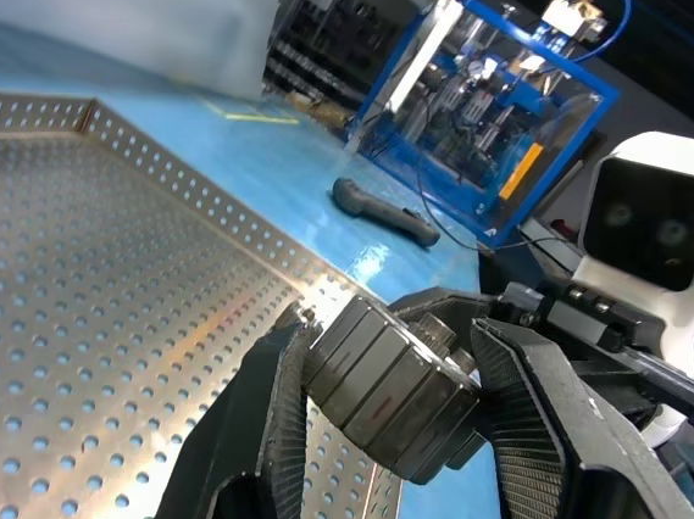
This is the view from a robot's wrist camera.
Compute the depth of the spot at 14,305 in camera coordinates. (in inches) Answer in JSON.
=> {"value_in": 9.9}
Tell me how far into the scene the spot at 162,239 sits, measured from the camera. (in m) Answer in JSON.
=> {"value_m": 0.391}
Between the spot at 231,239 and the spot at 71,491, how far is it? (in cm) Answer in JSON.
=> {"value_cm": 29.2}
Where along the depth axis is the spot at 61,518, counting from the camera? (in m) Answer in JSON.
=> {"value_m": 0.184}
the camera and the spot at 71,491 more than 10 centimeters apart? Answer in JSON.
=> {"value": true}
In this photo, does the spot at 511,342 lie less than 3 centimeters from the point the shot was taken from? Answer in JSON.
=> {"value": false}
